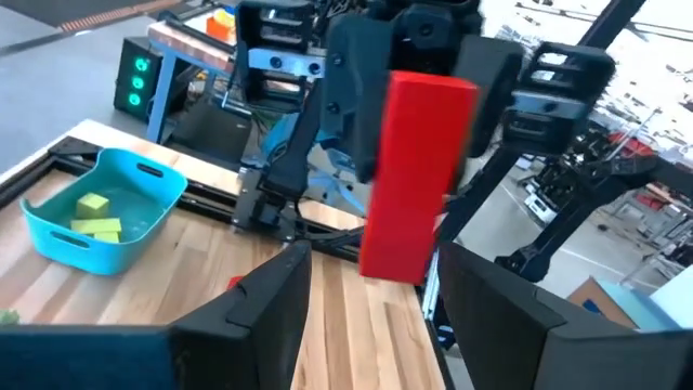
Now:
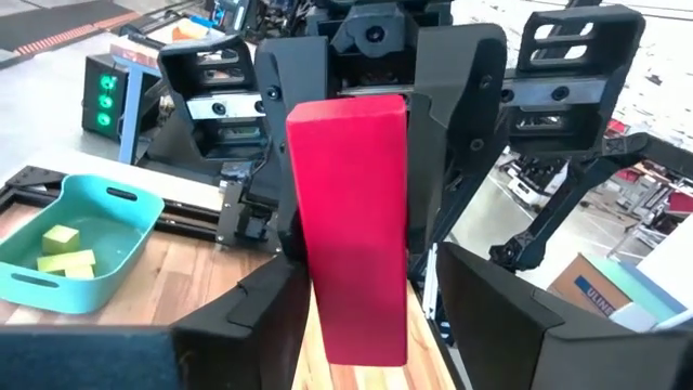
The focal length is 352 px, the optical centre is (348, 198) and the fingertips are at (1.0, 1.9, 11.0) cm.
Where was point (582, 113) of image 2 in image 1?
[561, 125]
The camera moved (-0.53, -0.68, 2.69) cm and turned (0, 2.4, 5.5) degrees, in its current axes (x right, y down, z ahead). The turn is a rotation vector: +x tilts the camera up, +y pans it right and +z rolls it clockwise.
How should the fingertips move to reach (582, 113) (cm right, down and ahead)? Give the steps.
In image 1: (561, 125)
Lens distortion: small
With the camera's turn undone = (561, 125) rotated by (0, -2.4, -5.5) degrees = (534, 108)
Disparity in x = 534 − 582 = -48 px
Pixels from centre = 534 − 348 = 186 px
Depth = (focal length × move right − pixels from centre × move ahead) ÷ disparity = (352 × (-0.53) − 186 × 2.69) ÷ (-48) = (-186.56 − 500.34) ÷ (-48) = -686.9 ÷ (-48) = 14.3 cm
Right of the camera = (x − centre x) × depth ÷ focal length = (582 − 348) × 14.3 ÷ 352 = 9.5 cm
Down from the camera = (y − centre y) × depth ÷ focal length = (113 − 198) × 14.3 ÷ 352 = -3.5 cm
From the fingertips = (right, down, depth) − fingertips = (9.5, -3.5, 14.3) − (1.0, 1.9, 11.0) = (8.5, -5.4, 3.3) cm
Would closing now pinch that exact spot? no
